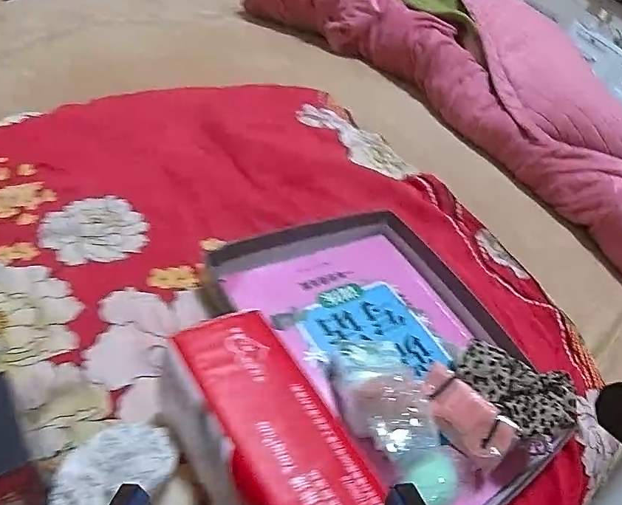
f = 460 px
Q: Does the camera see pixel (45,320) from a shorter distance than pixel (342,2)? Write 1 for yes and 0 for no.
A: 1
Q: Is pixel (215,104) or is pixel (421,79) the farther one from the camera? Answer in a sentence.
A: Pixel (421,79) is the farther one.
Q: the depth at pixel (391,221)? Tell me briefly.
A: Somewhere near 0.505 metres.
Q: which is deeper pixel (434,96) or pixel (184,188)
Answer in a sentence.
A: Pixel (434,96) is more distant.
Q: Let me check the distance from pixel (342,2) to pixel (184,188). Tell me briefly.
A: Roughly 0.736 metres in a straight line.
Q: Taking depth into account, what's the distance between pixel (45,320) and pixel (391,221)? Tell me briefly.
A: Best guess: 0.366 metres.
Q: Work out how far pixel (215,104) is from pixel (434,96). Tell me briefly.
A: Looks like 0.469 metres.
